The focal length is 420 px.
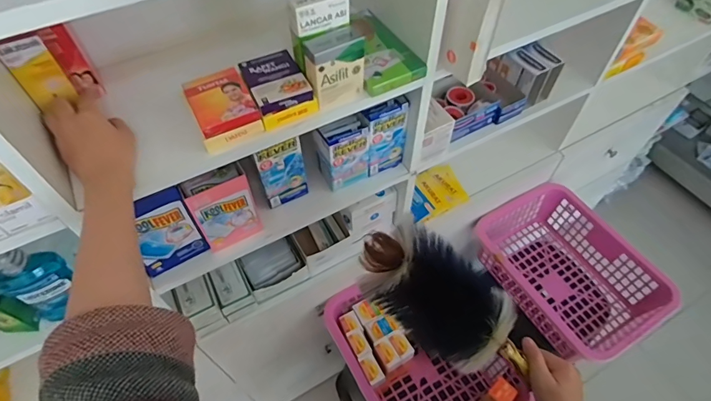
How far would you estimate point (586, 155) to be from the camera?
1.666 m

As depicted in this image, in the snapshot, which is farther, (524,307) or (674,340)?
(674,340)

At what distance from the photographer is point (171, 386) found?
308 millimetres

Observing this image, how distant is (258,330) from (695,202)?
1838 millimetres

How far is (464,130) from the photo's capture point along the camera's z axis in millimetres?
808

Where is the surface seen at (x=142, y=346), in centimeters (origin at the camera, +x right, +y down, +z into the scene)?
(-16.3, 11.2, 32.0)

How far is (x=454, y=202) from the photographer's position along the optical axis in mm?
985

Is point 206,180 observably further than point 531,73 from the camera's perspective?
No

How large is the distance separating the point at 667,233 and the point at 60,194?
1.995 metres

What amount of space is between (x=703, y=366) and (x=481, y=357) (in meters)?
1.478

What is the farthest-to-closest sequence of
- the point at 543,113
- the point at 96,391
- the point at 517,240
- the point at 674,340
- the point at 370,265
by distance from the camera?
the point at 674,340 > the point at 517,240 > the point at 543,113 > the point at 370,265 > the point at 96,391

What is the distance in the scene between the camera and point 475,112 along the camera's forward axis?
796 millimetres

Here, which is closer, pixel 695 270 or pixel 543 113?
pixel 543 113

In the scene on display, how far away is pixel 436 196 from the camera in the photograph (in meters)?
0.988

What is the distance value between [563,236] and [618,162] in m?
0.656

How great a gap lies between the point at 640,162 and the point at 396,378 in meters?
1.444

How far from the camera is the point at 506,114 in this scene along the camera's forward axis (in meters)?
0.837

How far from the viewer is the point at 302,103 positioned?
0.538 m

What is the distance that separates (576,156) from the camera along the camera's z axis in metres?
1.688

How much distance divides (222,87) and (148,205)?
0.180m

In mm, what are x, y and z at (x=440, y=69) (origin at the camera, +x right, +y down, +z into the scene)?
(122, -190, 605)

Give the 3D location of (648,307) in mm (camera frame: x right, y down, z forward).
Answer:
(725, 265, 1034)

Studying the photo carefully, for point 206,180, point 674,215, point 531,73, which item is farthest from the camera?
point 674,215
